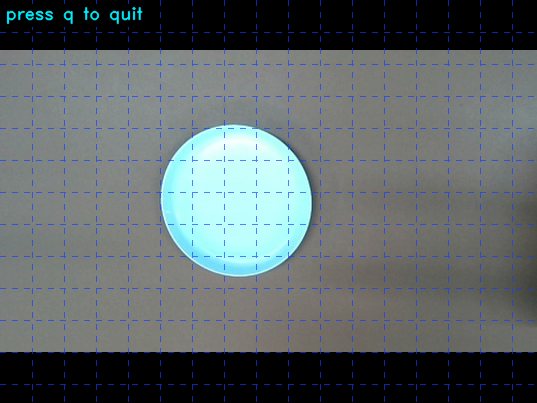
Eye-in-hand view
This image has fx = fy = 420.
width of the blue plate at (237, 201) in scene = 18.5 cm
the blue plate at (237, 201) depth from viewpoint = 52.0 cm
